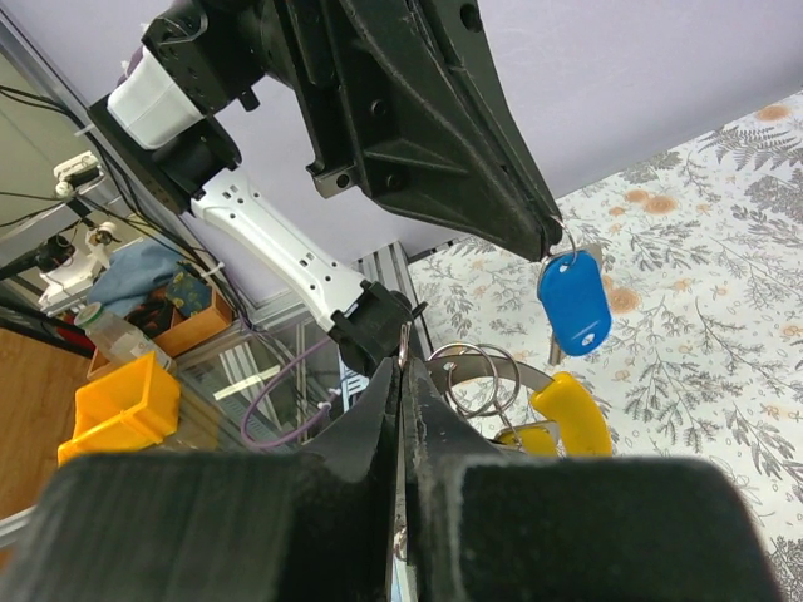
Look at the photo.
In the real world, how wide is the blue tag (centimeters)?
About 2.0 centimetres.

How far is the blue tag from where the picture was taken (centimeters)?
The blue tag sits about 16.3 centimetres away.

